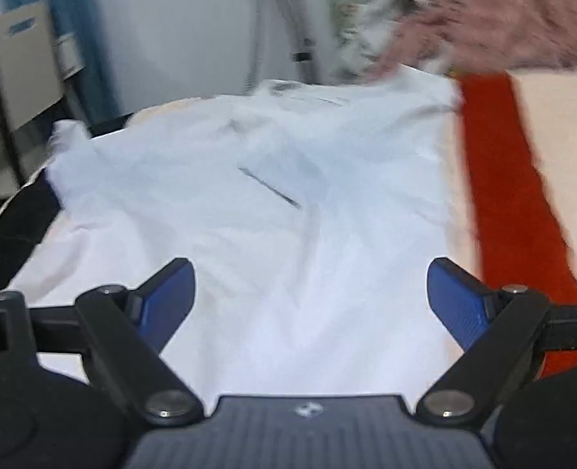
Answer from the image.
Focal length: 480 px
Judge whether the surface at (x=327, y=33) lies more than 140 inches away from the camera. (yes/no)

no

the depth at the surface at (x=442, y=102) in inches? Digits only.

22.4

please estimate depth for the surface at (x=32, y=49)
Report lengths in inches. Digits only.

48.9

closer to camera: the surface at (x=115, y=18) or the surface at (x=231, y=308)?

surface at (x=231, y=308)

